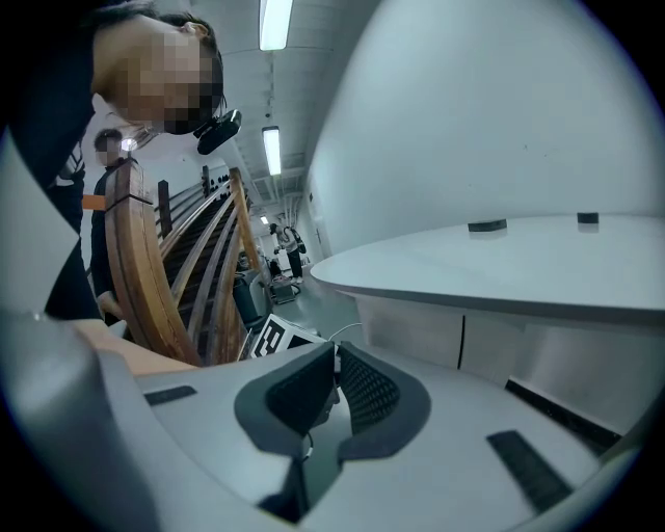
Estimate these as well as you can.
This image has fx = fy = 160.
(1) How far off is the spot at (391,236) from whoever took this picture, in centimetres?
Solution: Around 107.9 centimetres
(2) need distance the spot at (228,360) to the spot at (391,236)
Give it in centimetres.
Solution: Around 148.9 centimetres
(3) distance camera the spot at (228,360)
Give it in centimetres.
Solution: Around 91.1 centimetres
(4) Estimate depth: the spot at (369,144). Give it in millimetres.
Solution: Around 943 millimetres
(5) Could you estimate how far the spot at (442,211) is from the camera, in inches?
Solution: Around 25.0 inches
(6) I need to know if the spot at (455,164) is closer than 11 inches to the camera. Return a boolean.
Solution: False
